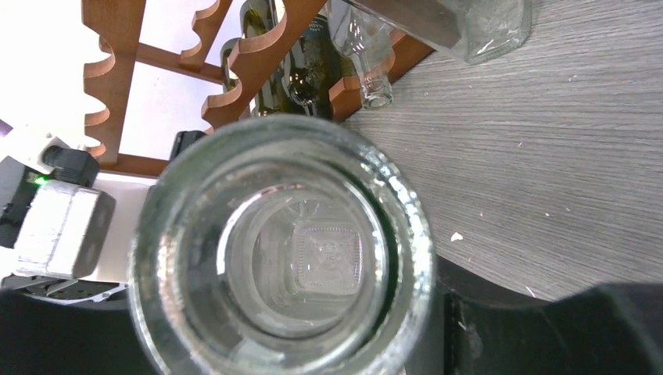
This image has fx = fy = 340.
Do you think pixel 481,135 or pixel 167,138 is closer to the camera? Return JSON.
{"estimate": "pixel 481,135"}
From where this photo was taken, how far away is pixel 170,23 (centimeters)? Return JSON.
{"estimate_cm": 70.5}
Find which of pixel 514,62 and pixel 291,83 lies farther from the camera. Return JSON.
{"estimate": "pixel 291,83"}
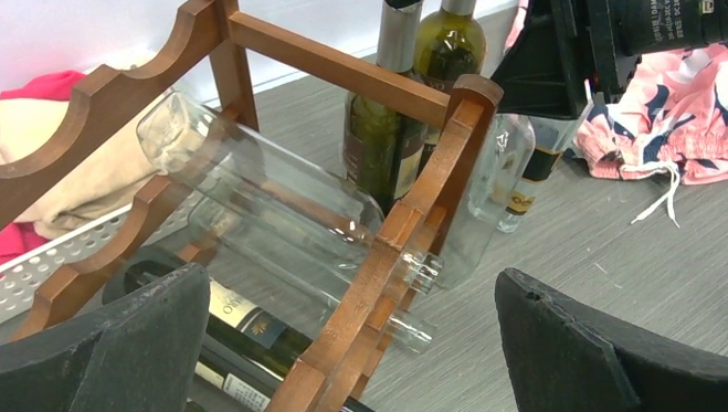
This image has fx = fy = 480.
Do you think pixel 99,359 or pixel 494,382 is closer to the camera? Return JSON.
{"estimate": "pixel 99,359"}
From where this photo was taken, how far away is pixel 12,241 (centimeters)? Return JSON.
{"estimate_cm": 43.6}
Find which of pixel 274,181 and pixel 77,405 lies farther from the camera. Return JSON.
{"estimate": "pixel 274,181"}
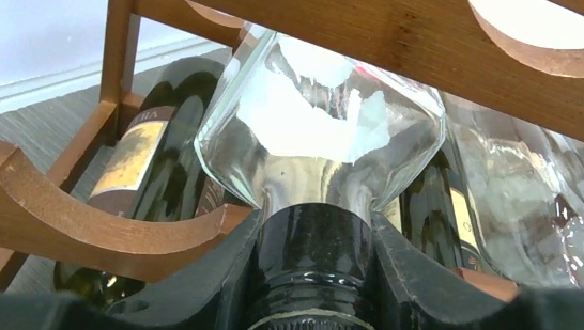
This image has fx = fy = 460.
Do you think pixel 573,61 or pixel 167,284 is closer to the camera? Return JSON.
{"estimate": "pixel 167,284"}
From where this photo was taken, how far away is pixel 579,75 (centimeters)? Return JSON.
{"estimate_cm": 11.3}
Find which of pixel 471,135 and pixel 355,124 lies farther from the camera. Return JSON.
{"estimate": "pixel 471,135"}
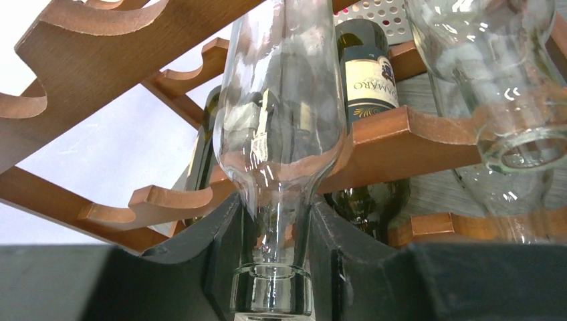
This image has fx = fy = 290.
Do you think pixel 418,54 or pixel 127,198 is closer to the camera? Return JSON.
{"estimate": "pixel 418,54"}
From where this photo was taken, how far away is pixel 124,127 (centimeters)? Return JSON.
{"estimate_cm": 52.7}
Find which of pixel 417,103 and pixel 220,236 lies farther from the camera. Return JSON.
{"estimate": "pixel 417,103"}
